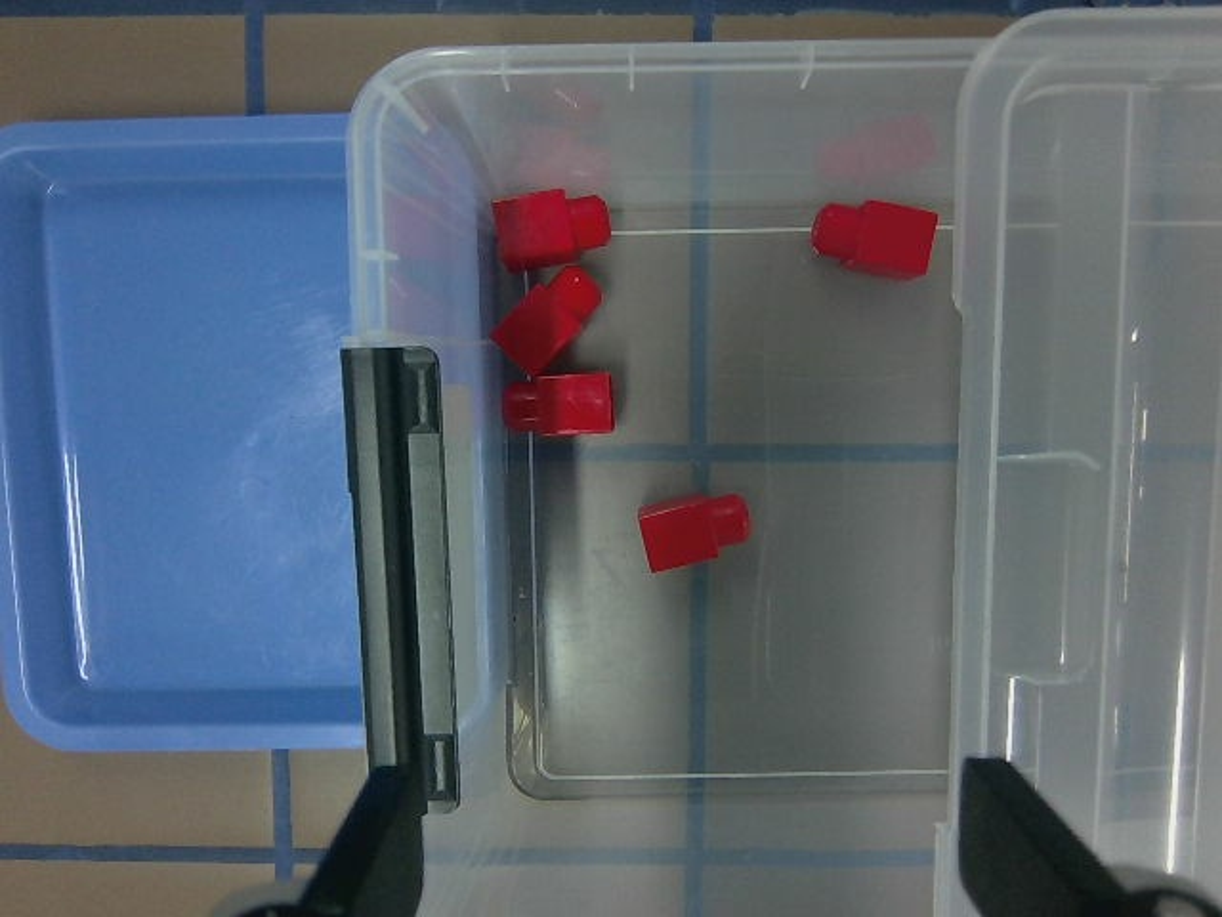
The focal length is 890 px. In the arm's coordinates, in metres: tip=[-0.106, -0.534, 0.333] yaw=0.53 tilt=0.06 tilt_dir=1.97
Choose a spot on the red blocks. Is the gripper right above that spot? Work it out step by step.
Red blocks: at (692, 530)
Where the gripper would land: (641, 541)
Error right in the picture ≈ 0.026 m
Error up in the picture ≈ 0.005 m
Picture right, in the arm's axes = (cos(yaw), sin(yaw)) = (cos(0.53), sin(0.53)) = (0.863, 0.506)
Picture up, in the arm's axes = (-sin(yaw), cos(yaw)) = (-0.506, 0.863)
Move = error right × picture right + error up × picture up = 0.026 × (0.863, 0.506) + 0.005 × (-0.506, 0.863) = (0.020, 0.017) m
Goal = tip + move = (-0.106, -0.534) + (0.020, 0.017) = (-0.086, -0.517) m
Length of the move = √(0.020² + 0.017²) = 0.026 m
Lined up (within 0.02 m)? 0.026 ≥ 0.02, so no
